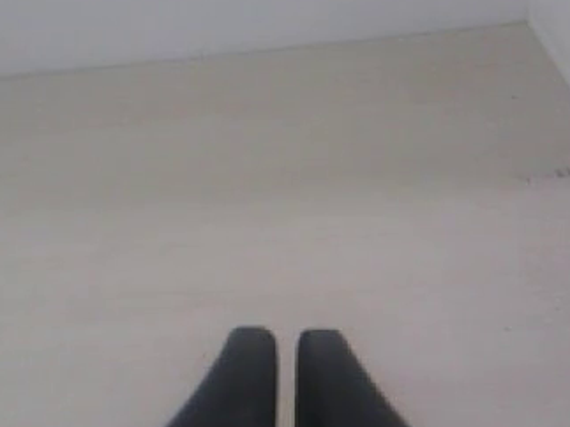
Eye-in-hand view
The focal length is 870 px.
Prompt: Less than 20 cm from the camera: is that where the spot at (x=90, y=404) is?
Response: No

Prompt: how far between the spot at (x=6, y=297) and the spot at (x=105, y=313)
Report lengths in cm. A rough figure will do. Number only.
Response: 6

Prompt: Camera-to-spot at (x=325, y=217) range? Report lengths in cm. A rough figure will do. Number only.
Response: 46

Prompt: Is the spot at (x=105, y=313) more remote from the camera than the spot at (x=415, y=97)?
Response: No

